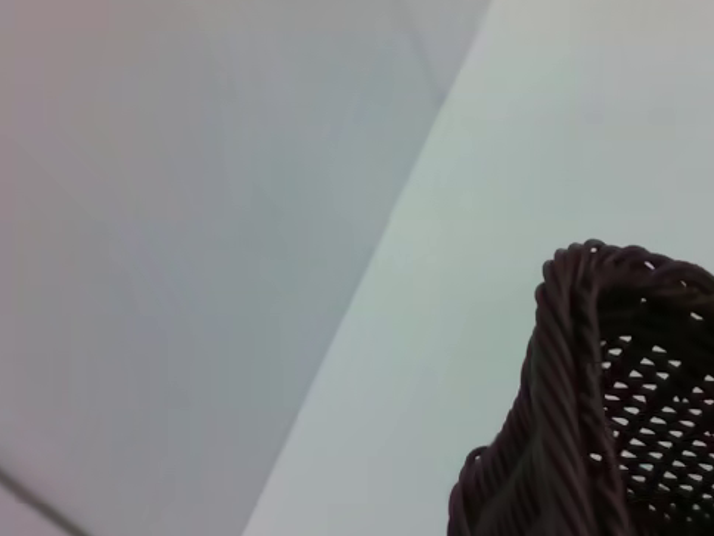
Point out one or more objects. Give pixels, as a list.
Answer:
- basket (629, 455)

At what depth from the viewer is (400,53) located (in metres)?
0.648

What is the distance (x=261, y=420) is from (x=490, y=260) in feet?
0.586

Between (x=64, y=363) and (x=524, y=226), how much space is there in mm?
311

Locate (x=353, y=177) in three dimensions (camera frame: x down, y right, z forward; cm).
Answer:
(-6.0, -0.2, 59.9)

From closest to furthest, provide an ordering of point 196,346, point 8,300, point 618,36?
point 8,300, point 196,346, point 618,36

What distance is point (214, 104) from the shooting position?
47.7 centimetres

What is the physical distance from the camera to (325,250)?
573 mm

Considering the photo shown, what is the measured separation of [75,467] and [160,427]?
0.053 meters

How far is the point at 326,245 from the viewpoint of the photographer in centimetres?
57.5

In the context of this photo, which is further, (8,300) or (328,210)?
(328,210)

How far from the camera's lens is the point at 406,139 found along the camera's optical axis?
2.176ft

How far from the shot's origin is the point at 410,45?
0.660 m

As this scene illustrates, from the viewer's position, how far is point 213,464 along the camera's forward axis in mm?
490

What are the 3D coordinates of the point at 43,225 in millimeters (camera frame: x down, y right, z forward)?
(-18, -132, 387)

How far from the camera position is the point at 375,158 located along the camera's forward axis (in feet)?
2.047

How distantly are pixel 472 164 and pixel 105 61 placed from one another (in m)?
0.309

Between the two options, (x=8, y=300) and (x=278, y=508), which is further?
(x=278, y=508)
